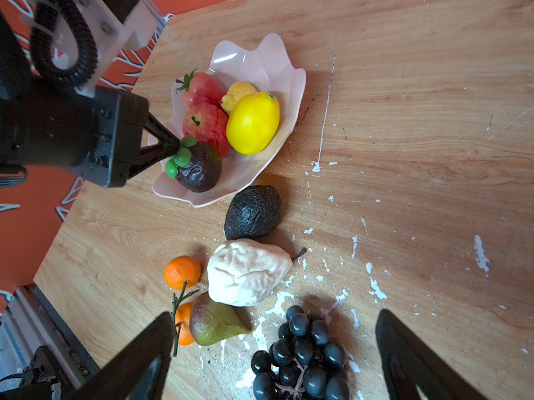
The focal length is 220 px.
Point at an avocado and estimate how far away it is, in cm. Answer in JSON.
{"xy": [253, 213], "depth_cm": 24.5}
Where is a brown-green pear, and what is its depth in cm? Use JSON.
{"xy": [215, 324], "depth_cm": 23.5}
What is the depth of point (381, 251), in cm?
22.7
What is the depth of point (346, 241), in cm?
24.5
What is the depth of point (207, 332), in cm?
23.2
